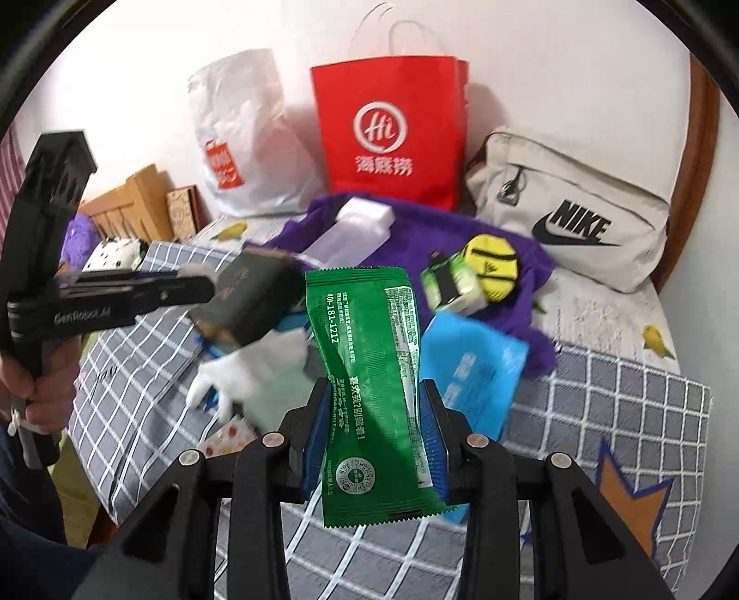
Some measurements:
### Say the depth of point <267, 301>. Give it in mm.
Its depth is about 286 mm.

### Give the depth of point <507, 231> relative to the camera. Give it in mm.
Looks like 362 mm.

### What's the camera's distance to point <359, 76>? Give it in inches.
Somewhere near 12.1 in.

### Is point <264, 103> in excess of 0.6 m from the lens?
no

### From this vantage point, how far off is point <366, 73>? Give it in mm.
300 mm, roughly.

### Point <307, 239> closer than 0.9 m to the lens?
yes

